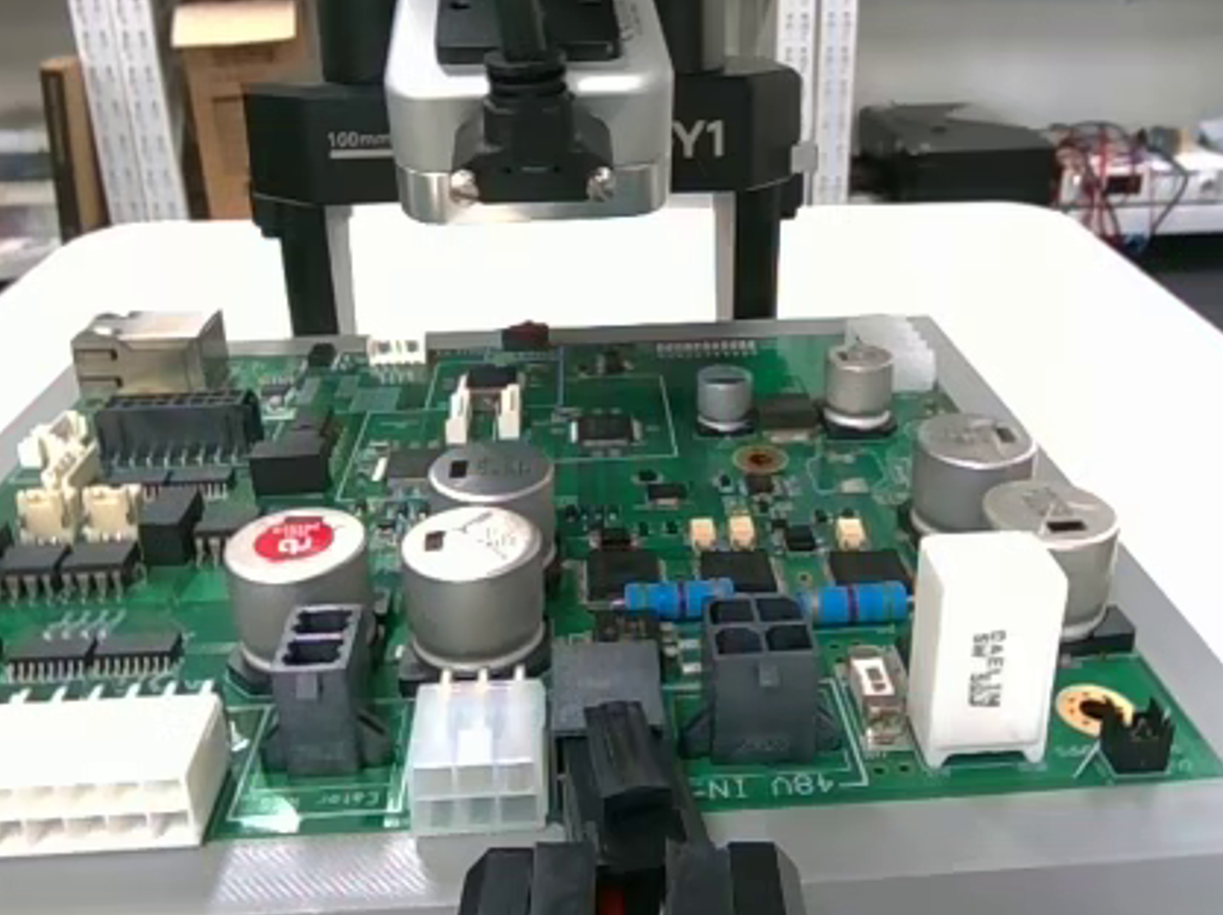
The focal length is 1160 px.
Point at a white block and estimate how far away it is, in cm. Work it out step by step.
Position in the image: (983, 626)
Opposite edges: (979, 755), (994, 532)
Apparent span = √((994 - 979)² + (755 - 532)²) = 224 px
Actual span ≈ 2.6 cm
Distance from the camera = focal length · actual span / apparent span = 1160 · 2.6 / 224 = 13.5 cm
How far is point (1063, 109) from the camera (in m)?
2.742
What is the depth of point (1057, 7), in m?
2.638
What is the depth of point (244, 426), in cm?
21.0
